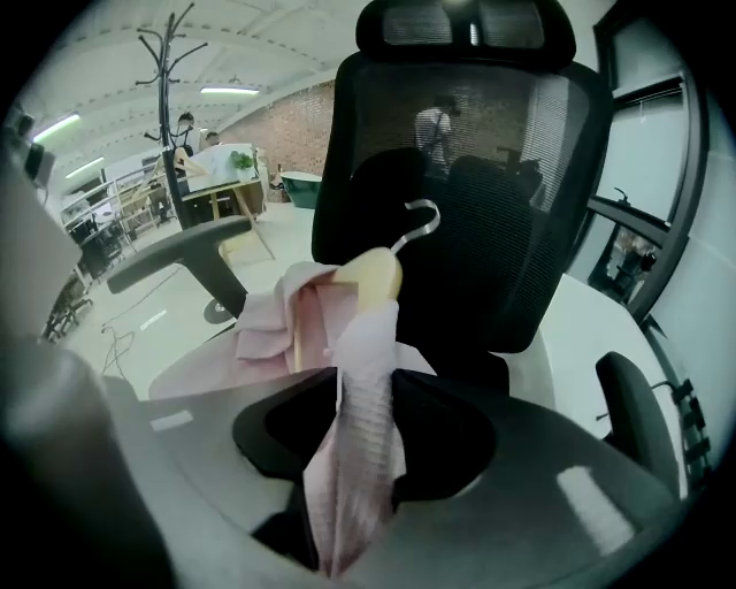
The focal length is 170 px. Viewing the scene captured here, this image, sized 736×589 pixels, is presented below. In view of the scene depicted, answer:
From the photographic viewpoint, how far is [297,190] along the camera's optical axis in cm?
294.5

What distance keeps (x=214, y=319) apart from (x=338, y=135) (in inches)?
47.85

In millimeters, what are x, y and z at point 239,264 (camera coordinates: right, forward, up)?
(-1242, 1476, 235)

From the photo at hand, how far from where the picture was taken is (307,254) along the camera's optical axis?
67.73 inches

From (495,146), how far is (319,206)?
0.322 metres

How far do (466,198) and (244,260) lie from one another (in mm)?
1906

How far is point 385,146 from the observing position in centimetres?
24.8

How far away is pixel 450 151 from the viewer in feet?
0.672

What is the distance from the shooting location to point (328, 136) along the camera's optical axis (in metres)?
2.634

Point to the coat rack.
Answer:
[165,78]

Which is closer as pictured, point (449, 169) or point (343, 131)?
point (449, 169)

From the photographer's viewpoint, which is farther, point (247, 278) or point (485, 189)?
point (247, 278)

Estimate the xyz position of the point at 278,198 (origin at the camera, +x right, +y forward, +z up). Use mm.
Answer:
(-2068, 3584, 2115)

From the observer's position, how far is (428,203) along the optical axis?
24.8 cm

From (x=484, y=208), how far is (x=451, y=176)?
68 millimetres

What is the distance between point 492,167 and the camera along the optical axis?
183 millimetres

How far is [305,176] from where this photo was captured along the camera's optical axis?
2911 mm

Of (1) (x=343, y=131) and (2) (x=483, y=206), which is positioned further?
(1) (x=343, y=131)
